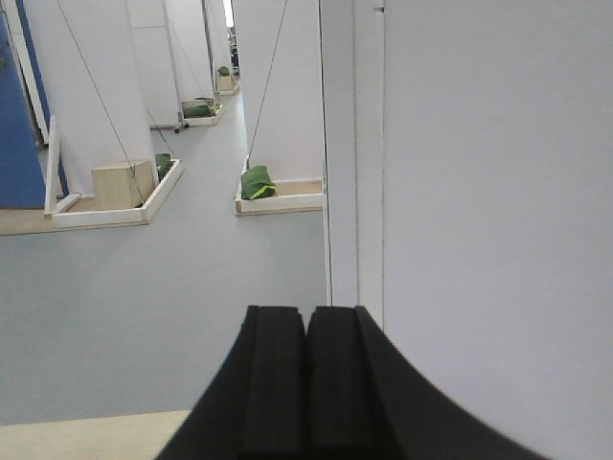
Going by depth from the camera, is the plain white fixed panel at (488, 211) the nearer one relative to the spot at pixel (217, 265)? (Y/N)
Y.
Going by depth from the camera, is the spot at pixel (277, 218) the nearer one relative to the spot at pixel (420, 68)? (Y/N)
N.
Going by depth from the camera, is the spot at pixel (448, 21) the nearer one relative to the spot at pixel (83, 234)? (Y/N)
Y.
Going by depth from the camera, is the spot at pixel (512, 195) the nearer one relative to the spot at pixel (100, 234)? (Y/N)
Y.
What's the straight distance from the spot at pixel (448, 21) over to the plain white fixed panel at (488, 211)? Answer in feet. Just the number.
0.7
